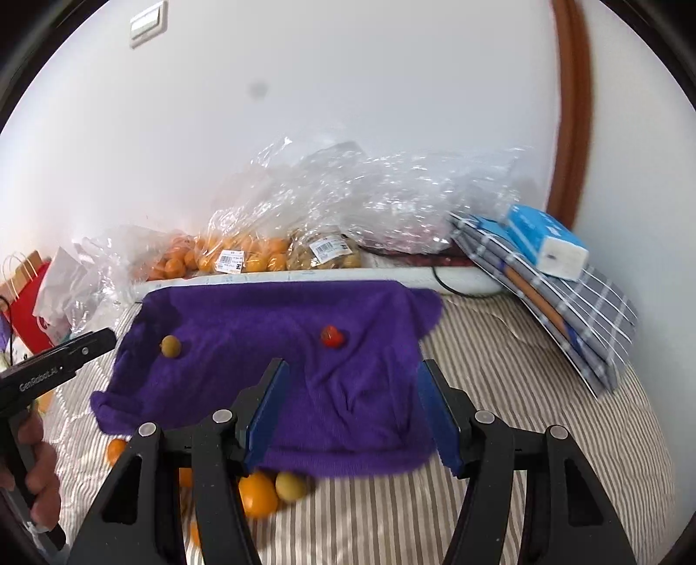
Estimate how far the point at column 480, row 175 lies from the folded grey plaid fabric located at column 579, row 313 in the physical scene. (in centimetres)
29.2
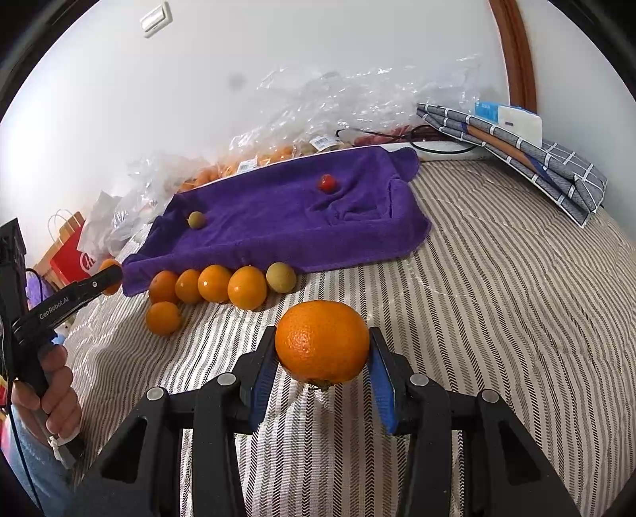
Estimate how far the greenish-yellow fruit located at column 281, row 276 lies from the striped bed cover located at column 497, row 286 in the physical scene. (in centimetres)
16.6
